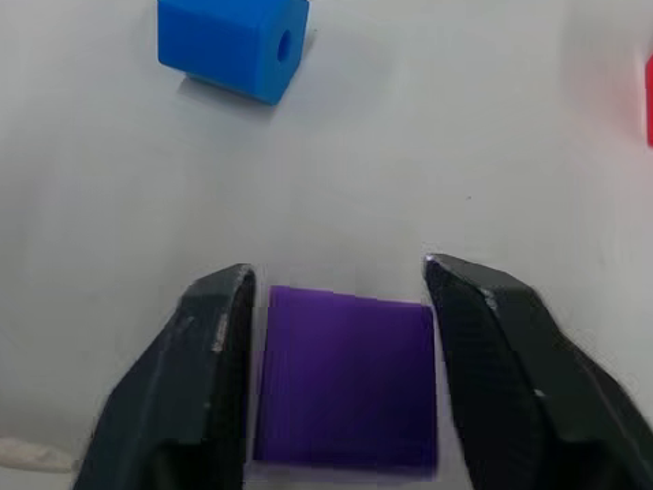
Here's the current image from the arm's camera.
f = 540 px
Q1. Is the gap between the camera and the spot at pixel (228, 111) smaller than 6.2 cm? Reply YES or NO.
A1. NO

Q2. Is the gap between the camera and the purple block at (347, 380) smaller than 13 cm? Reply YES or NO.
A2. YES

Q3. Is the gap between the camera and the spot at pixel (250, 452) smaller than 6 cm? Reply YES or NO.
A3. NO

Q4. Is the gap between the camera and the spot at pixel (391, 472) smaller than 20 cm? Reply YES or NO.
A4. YES

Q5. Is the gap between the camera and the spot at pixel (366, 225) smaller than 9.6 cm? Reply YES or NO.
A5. NO

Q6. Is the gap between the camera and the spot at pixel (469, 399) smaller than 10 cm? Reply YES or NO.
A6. YES

